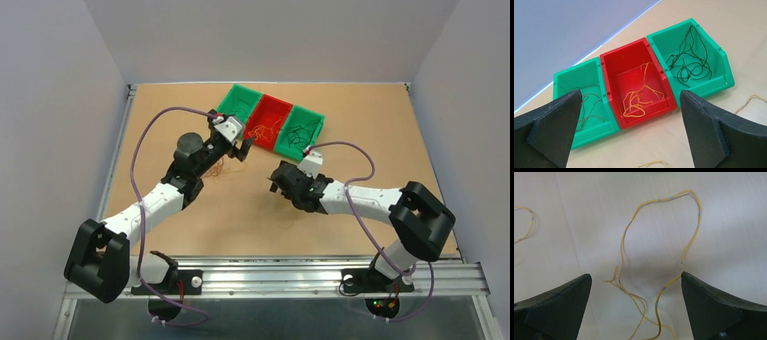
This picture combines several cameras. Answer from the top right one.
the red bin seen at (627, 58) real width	12 cm
